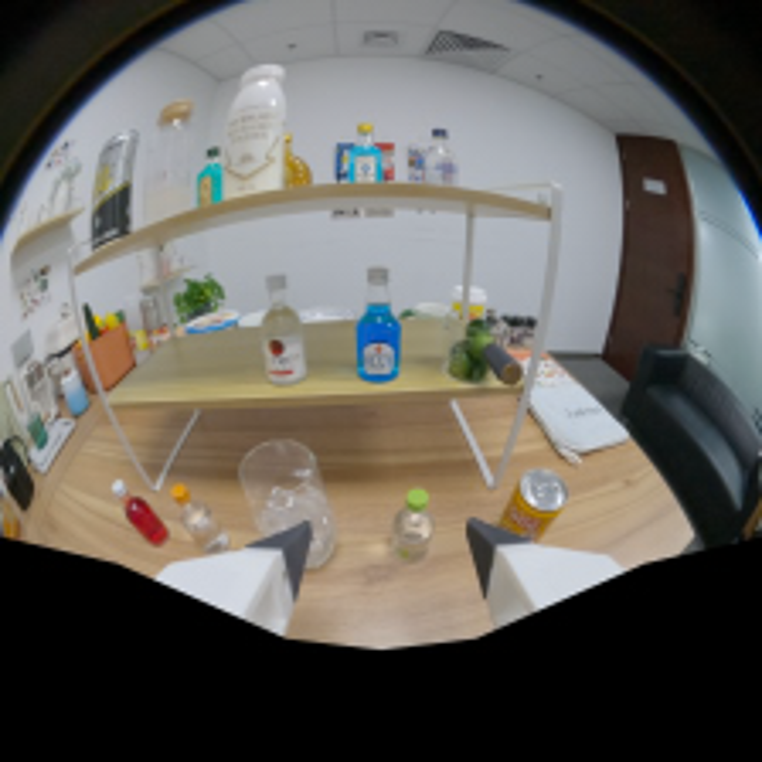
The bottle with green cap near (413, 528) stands 97 millimeters high.
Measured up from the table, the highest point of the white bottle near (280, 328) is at 249 millimeters.
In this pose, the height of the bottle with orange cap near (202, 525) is 97 millimeters.
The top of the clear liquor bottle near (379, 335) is 252 millimeters above the table.
